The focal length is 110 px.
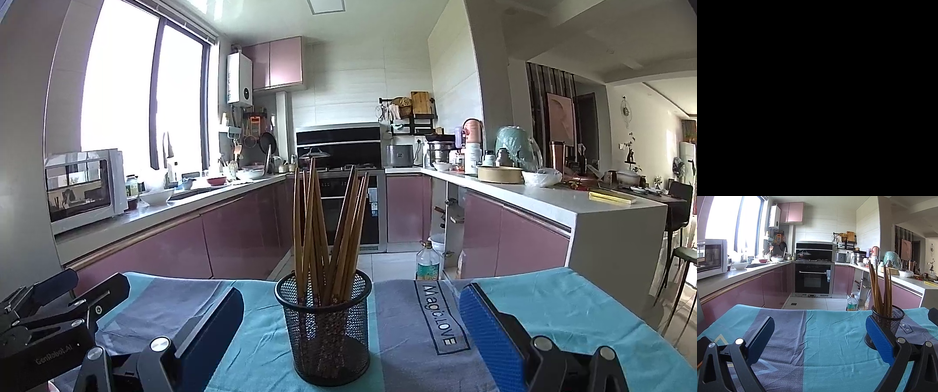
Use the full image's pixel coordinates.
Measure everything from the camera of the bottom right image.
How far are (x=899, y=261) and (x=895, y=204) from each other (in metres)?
1.573

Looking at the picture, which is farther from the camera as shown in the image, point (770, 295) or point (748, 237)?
point (748, 237)

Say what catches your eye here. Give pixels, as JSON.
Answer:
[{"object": "holder", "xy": [887, 324]}]

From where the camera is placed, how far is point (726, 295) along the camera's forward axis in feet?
1.627

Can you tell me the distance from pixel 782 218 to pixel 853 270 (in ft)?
6.749

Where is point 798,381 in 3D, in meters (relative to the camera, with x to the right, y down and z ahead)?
(-0.034, 0.157, 0.157)

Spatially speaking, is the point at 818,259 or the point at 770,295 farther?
the point at 818,259

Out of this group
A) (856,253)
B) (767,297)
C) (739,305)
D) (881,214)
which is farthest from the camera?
(856,253)

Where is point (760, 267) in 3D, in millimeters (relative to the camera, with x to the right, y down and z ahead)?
(-587, -269, 1050)

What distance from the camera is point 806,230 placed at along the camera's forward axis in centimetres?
255.6

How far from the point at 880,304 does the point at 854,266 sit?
1.843m

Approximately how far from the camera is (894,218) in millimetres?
2100

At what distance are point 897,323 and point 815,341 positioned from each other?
0.648ft

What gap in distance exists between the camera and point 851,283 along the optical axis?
228.7cm

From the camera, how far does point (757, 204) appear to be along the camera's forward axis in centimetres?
149.3

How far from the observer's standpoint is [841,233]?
2.543 meters

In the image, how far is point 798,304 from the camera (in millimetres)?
2129

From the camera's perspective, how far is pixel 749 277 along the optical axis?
2.532 ft
